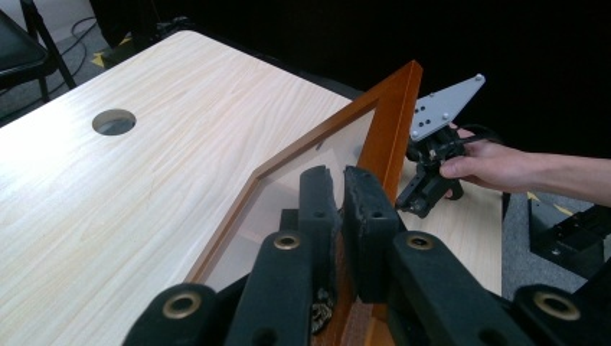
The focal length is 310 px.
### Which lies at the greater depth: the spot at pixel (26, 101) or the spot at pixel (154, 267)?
The spot at pixel (26, 101).

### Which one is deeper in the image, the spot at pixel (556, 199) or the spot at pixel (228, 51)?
The spot at pixel (556, 199).

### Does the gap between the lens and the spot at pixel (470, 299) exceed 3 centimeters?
Yep.

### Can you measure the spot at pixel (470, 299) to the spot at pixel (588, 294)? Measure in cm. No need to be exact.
57 centimeters.

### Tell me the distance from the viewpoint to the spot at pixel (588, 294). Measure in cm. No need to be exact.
45 centimeters.

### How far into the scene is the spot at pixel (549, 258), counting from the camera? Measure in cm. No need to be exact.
136 centimeters.

